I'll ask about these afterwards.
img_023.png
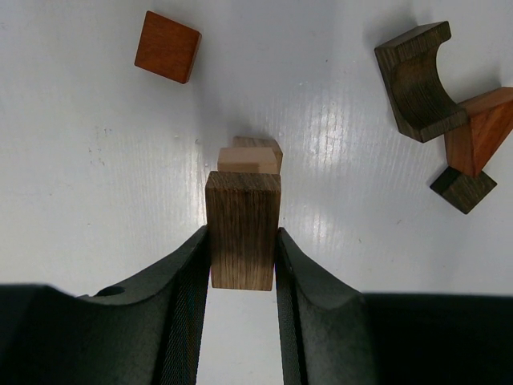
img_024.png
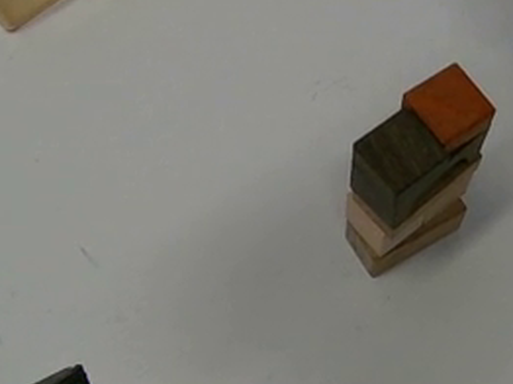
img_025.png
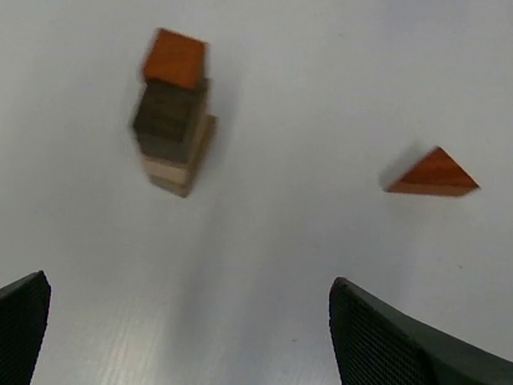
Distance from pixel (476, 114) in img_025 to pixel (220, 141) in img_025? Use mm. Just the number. 202
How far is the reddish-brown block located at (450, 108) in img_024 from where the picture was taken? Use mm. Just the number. 330
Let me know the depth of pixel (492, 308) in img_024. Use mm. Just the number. 411
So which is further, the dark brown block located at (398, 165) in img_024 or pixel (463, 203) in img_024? pixel (463, 203) in img_024
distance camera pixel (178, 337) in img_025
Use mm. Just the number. 341
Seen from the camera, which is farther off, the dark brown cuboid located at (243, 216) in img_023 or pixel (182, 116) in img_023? pixel (182, 116) in img_023
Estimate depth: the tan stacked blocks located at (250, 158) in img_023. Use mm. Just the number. 160
